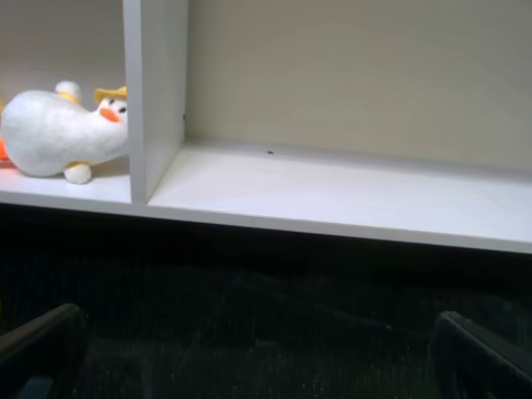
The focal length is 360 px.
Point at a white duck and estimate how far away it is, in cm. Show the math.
Position in the image: (62, 139)
Opposite edges: (30, 174), (39, 91)
Size in pixels = sqrt((39 - 30)**2 + (174 - 91)**2) = 83 px
Real size ~ 7.1 cm
Distance from the camera = focal length * real size / size in pixels = 360 * 7.1 / 83 = 30.8 cm
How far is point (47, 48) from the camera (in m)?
0.393
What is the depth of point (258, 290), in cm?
36.7
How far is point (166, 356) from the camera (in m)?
0.286
